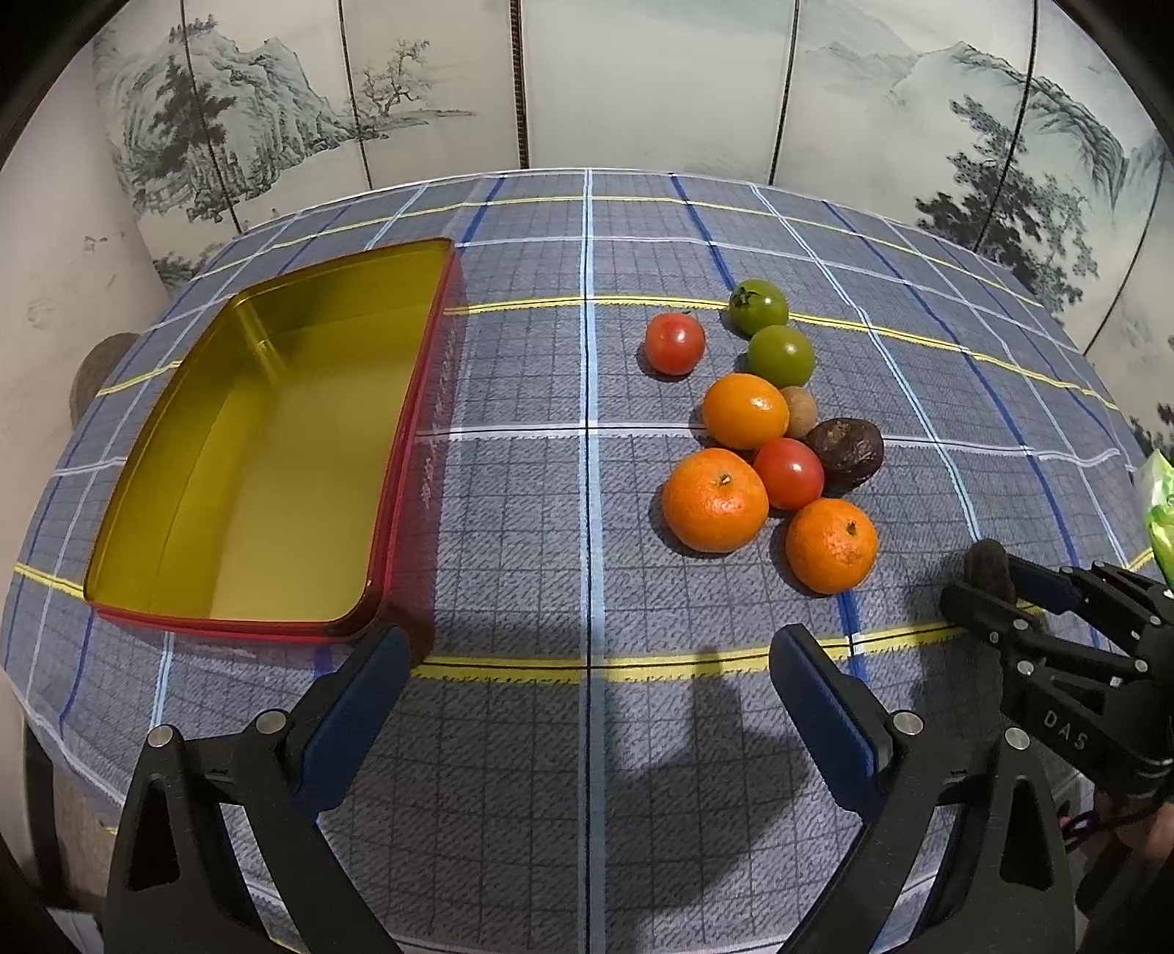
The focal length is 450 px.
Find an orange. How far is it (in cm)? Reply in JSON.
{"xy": [715, 505], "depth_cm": 15.2}
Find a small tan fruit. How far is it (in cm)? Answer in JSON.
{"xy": [800, 405], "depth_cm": 19.1}
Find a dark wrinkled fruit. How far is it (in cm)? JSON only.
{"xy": [850, 445], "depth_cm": 17.2}
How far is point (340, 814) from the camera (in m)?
0.11
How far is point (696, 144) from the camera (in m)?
0.66
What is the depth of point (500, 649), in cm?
15.2
